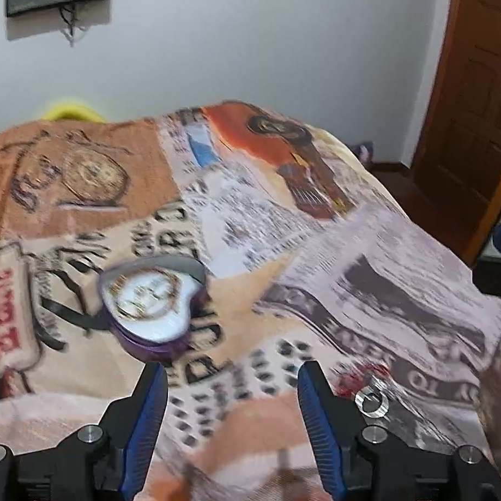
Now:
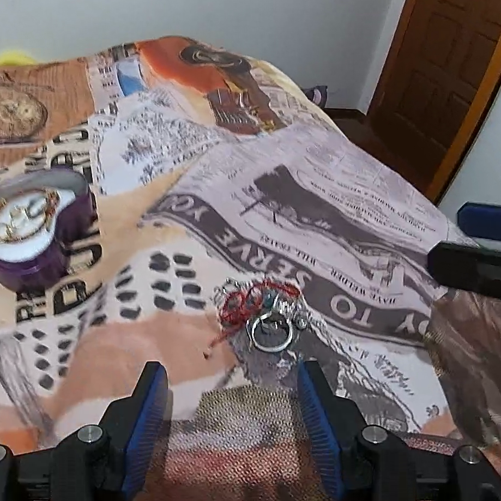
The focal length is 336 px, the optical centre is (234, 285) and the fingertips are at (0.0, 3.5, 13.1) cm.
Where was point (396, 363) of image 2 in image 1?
[455, 421]
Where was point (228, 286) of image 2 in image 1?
[338, 368]
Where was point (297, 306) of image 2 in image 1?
[387, 382]
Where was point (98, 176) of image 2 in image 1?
[206, 259]
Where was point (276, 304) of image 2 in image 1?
[373, 381]
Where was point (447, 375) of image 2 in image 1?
[489, 428]
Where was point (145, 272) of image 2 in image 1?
[275, 356]
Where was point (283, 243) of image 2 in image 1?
[372, 330]
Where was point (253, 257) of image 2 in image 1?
[351, 342]
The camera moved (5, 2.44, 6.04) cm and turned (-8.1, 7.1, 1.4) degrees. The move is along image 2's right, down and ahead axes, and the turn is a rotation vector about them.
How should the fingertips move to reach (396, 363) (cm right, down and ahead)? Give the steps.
Match in image 1: (455, 421)
Lens distortion: too large to triangulate
Depth by eye ≈ 14.4 cm
Right of the camera ≈ 7.8 cm
Down from the camera ≈ 3.7 cm
From the fingertips = (right, down, depth) − fingertips = (7.8, 3.7, 14.4) − (0.0, 3.5, 13.1) = (7.8, 0.2, 1.3) cm
Between the fingers? no
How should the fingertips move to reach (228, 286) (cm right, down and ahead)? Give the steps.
Match in image 1: (338, 368)
Lens distortion: too large to triangulate
Depth by eye ≈ 18.4 cm
Right of the camera = (x − centre x) × depth / focal length = (228 − 234) × 18.4 / 336 = -0.3 cm
Down from the camera = (y − centre y) × depth / focal length = (286 − 285) × 18.4 / 336 = 0.1 cm
From the fingertips = (right, down, depth) − fingertips = (-0.3, 0.1, 18.4) − (0.0, 3.5, 13.1) = (-0.3, -3.4, 5.3) cm
Between the fingers? no
